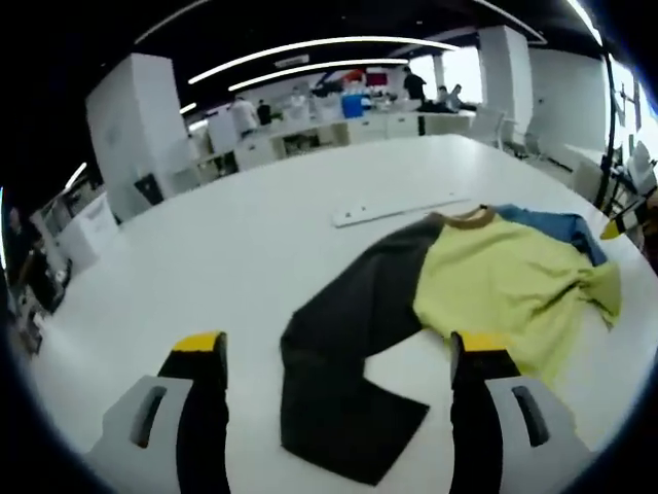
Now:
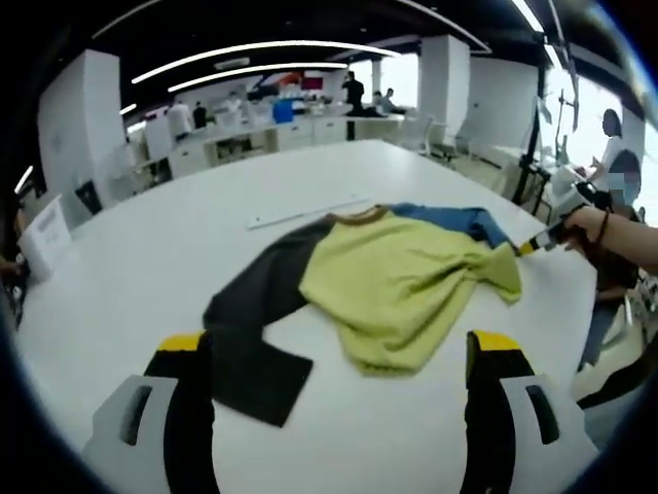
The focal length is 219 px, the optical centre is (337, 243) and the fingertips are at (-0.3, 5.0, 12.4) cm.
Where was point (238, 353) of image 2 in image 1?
[331, 394]
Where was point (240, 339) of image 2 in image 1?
[334, 374]
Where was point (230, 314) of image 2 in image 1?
[320, 339]
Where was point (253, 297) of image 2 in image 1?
[352, 318]
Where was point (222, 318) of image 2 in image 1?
[309, 344]
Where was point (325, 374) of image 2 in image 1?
[439, 423]
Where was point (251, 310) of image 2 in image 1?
[349, 335]
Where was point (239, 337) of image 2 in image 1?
[333, 371]
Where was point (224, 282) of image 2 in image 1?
[309, 295]
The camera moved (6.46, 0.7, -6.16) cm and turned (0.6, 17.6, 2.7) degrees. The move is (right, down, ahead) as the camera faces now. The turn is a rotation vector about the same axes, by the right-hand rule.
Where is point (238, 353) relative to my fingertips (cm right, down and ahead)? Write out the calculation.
Match in image 1: (331, 394)
Lens distortion: noticeable, but triangulation still works here
Corrected for the turn = (331, 394) rotated by (-0.6, -17.6, -2.7) degrees = (268, 407)
Disparity in y = 407 - 353 = 54 px
Pixels from centre = 407 - 243 = 164 px
Depth = (focal length * move down - pixels from centre * move ahead) / disparity = (219 * 0.7 - 164 * (-6.16)) / 54 = (153.3 - (-1010.24)) / 54 = 1163.54 / 54 = 21.5 cm
Right of the camera ≈ -11.7 cm
Down from the camera ≈ 13.0 cm
Offset = (right, down, depth) - fingertips = (-11.7, 13.0, 21.5) - (-0.3, 5.0, 12.4) = (-11.4, 8.0, 9.1) cm
Between the fingers? no
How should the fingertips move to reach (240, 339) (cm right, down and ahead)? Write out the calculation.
Match in image 1: (334, 374)
Lens distortion: noticeable, but triangulation still works here
Corrected for the turn = (334, 374) rotated by (-0.6, -17.6, -2.7) degrees = (271, 385)
Disparity in y = 385 - 339 = 46 px
Pixels from centre = 385 - 243 = 142 px
Depth = (focal length * move down - pixels from centre * move ahead) / disparity = (219 * 0.7 - 142 * (-6.16)) / 46 = (153.3 - (-874.72)) / 46 = 1028.02 / 46 = 22.3 cm
Right of the camera ≈ -11.5 cm
Down from the camera ≈ 11.3 cm
Offset = (right, down, depth) - fingertips = (-11.5, 11.3, 22.3) - (-0.3, 5.0, 12.4) = (-11.2, 6.3, 9.9) cm
Between the fingers? no
